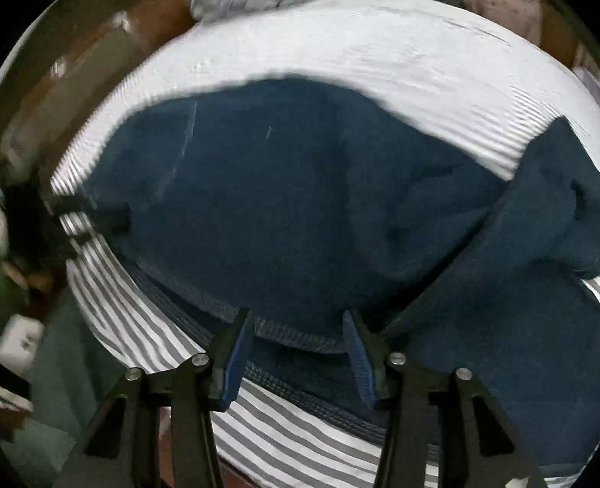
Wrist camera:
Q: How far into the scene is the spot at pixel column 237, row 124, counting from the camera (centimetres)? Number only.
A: 18
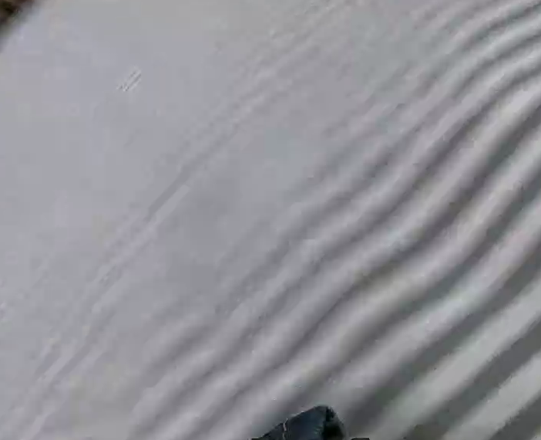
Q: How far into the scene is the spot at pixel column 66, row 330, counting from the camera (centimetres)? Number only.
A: 22
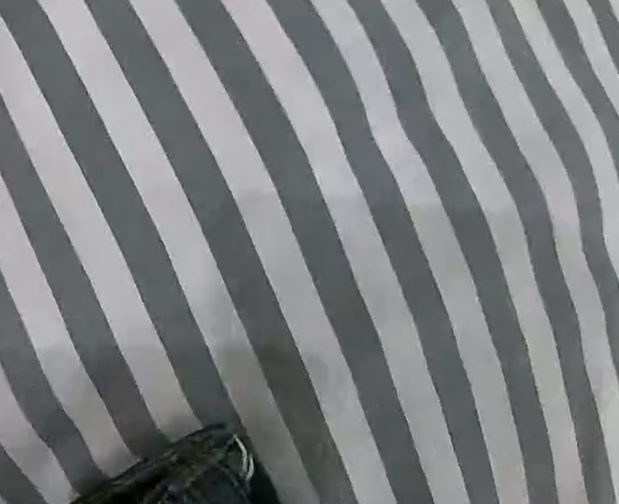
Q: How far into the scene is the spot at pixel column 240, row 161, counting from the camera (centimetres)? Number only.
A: 13
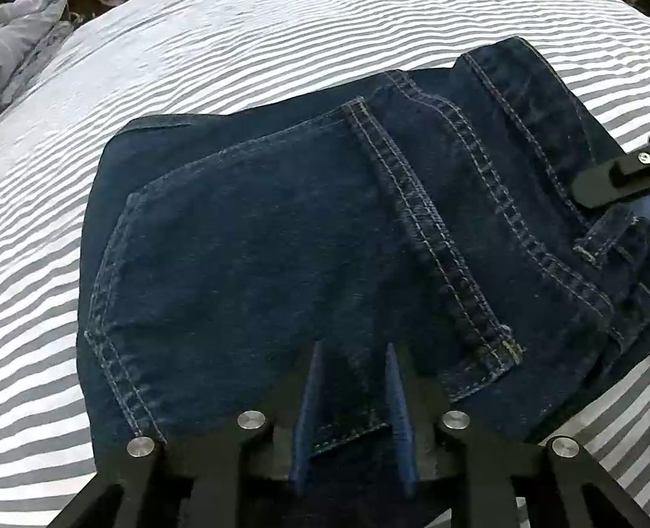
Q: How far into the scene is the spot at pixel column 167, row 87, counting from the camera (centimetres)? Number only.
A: 36
